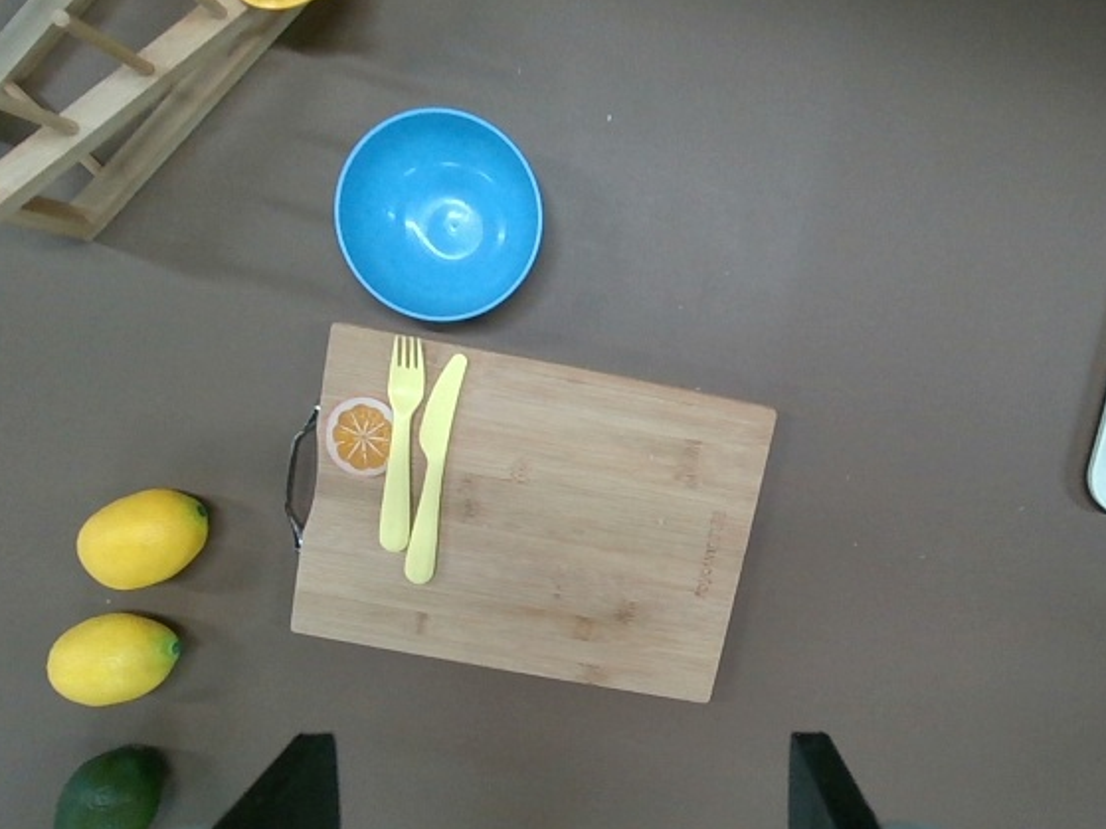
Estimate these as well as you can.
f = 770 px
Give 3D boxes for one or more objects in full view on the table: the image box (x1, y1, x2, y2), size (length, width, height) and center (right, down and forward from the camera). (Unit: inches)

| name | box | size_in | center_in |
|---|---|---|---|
| yellow lemon | [77, 489, 208, 590] | [2.9, 2.6, 2.2] | [-11.4, 3.5, 22.6] |
| blue bowl | [334, 107, 542, 322] | [5.3, 5.2, 1.9] | [-2.9, -5.3, 21.5] |
| yellow lemon | [46, 611, 180, 706] | [3.1, 2.4, 2.2] | [-12.5, 7.0, 23.0] |

